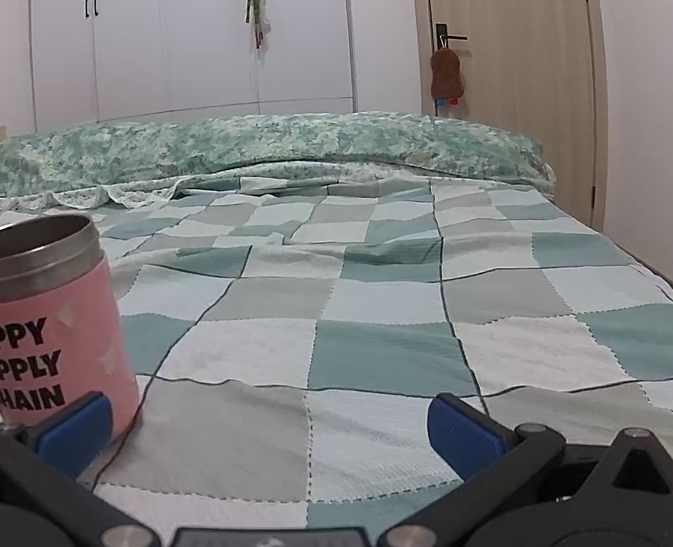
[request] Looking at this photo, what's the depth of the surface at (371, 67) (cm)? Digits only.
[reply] 202.2
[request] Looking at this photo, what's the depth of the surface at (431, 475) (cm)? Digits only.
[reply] 19.1
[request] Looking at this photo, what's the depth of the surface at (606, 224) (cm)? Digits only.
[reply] 212.9
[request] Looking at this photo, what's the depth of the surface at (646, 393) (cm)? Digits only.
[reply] 22.4
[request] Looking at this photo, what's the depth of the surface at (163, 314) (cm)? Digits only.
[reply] 38.5
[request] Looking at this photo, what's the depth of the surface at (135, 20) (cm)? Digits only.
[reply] 200.8
